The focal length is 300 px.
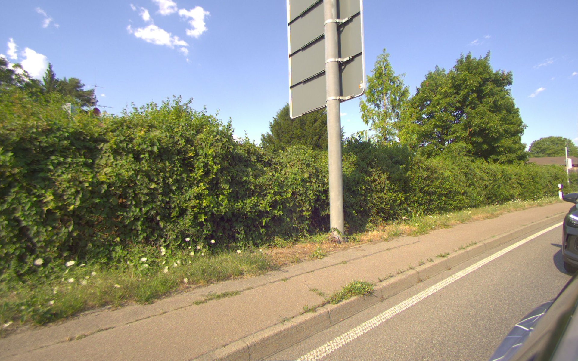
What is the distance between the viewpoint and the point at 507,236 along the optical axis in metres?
7.23

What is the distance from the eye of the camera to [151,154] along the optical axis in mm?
4739

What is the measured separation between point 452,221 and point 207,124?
773 cm

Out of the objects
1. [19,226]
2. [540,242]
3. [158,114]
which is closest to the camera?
[19,226]

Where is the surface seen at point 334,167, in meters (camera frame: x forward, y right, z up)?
(6.51, 1.07, 0.21)

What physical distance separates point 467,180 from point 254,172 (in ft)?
35.0

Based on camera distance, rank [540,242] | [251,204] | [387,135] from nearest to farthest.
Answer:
[251,204]
[540,242]
[387,135]

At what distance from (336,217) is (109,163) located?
14.2 feet

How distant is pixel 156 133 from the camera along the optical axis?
16.1 feet

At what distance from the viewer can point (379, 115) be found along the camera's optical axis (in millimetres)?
18797

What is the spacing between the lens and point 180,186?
16.2 feet

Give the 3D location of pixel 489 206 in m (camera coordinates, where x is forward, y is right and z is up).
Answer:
(12.26, 8.39, -1.17)

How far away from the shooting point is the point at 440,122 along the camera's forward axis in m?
21.5

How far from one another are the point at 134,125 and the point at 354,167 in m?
5.34

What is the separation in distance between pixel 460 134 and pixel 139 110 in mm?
21836

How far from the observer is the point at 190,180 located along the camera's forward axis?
502 centimetres

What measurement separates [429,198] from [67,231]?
978cm

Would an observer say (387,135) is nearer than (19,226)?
No

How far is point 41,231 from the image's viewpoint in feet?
12.2

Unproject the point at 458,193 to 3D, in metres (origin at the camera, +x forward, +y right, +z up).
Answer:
(12.14, 7.05, -0.64)

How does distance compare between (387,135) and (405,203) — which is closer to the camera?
(405,203)

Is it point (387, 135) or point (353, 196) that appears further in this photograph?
point (387, 135)

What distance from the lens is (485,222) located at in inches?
368
